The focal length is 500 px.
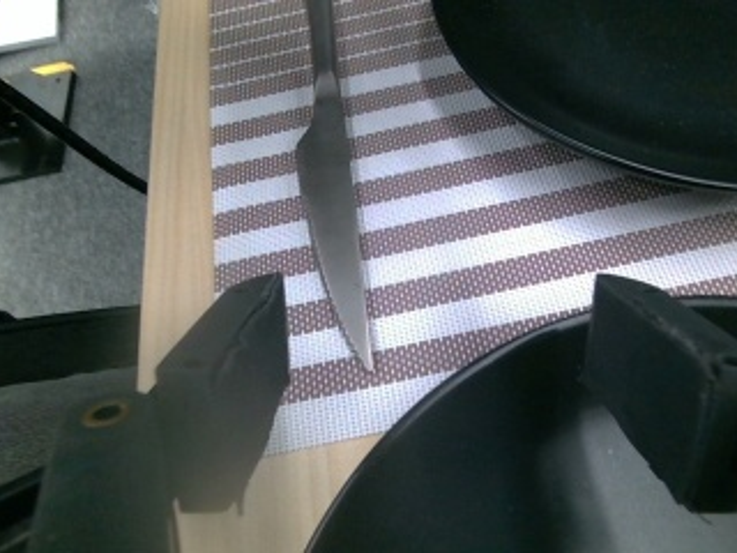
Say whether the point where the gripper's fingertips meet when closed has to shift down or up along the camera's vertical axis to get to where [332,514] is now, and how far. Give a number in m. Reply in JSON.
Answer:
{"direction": "down", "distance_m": 0.047}

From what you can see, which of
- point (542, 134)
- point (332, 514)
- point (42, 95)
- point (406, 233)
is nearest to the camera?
point (332, 514)

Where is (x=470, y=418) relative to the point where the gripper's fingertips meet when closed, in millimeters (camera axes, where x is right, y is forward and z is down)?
(11, 11, 29)

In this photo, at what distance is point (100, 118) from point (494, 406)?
51.87 inches

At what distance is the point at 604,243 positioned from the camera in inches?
6.60

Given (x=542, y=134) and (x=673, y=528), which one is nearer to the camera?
(x=673, y=528)

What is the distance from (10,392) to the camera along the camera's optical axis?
28.6 centimetres

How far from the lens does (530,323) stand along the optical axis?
160mm

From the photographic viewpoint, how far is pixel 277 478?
0.153 m

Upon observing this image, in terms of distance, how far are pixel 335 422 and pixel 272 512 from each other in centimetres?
3.1

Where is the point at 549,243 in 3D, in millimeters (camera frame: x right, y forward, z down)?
(63, 171, -12)

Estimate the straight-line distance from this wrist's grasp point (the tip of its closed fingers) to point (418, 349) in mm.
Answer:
54

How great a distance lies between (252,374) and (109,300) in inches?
39.96

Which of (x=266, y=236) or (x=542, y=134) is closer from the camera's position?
(x=542, y=134)

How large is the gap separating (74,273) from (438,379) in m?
1.054

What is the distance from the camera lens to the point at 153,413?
68 millimetres

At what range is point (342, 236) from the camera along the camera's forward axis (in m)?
0.182

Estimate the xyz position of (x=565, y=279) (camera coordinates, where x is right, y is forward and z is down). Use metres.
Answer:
(0.066, 0.164, 0.001)

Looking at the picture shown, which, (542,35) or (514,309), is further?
(542,35)

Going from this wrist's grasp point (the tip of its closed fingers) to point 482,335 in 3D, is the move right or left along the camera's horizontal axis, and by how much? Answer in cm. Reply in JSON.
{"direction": "right", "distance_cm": 2.2}

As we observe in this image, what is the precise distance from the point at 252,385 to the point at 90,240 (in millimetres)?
1110

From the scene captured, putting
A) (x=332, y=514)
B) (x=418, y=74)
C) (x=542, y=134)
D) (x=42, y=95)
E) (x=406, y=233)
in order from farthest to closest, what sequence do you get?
(x=42, y=95), (x=418, y=74), (x=406, y=233), (x=542, y=134), (x=332, y=514)

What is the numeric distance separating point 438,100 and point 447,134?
0.019 metres

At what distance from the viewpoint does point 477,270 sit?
0.171m

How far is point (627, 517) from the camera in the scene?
0.393 ft

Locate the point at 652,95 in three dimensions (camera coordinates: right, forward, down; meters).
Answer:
(0.106, 0.180, -0.068)

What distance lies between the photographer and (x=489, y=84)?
169 mm
